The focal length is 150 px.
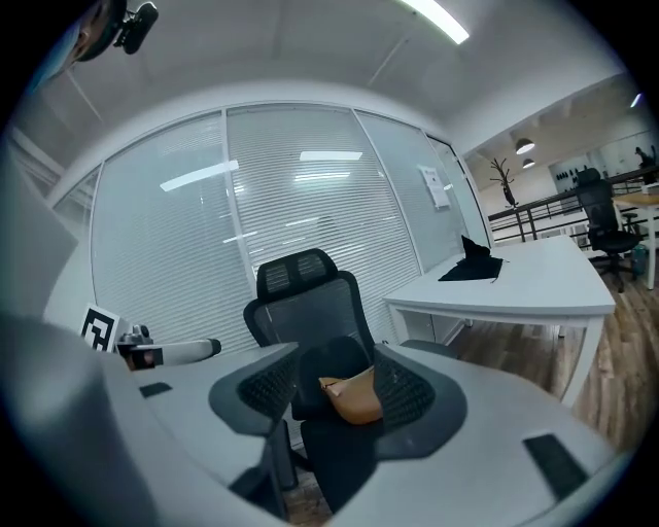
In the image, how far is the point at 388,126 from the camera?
121.9cm

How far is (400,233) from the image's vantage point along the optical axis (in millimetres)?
1047

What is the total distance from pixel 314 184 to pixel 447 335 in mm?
1682

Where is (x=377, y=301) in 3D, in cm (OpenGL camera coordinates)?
(27.7, -22.2, -91.9)

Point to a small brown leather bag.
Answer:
(352, 395)

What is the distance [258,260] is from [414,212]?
1171 mm

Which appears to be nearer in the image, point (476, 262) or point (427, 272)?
point (476, 262)

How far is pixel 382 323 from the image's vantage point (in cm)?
91.5

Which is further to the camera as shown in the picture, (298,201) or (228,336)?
(298,201)

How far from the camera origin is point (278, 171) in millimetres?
799

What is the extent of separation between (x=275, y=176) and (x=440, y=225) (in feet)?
4.597

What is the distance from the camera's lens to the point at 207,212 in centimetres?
64.6

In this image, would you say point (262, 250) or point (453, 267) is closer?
point (262, 250)

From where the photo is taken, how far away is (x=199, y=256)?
0.616m

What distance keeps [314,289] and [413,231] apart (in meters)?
0.889

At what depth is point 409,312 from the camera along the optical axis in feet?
3.287

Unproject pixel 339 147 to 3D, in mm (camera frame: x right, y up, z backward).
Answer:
(53, 843, -966)

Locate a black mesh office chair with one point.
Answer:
(310, 308)

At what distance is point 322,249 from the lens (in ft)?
2.751
